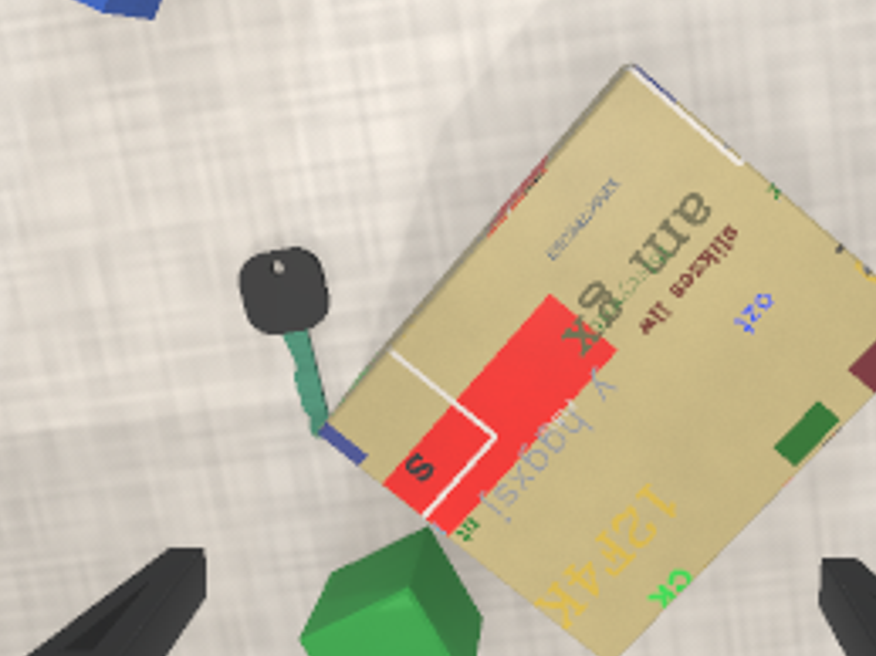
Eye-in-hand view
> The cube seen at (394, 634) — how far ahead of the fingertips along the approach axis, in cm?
~9cm
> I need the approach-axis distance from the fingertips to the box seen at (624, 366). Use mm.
~73mm
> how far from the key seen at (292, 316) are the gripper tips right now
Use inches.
~5in
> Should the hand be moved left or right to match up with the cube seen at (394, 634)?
left
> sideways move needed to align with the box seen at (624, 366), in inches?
right by 1in
